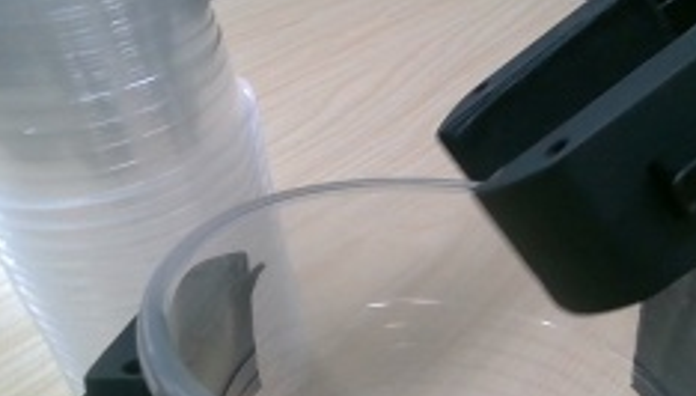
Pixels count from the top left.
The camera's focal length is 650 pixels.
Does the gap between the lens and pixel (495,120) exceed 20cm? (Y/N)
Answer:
N
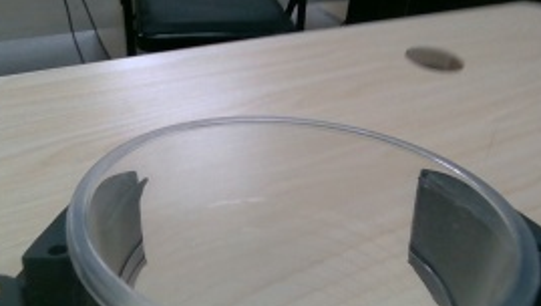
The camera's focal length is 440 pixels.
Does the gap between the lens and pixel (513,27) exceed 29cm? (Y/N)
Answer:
Y
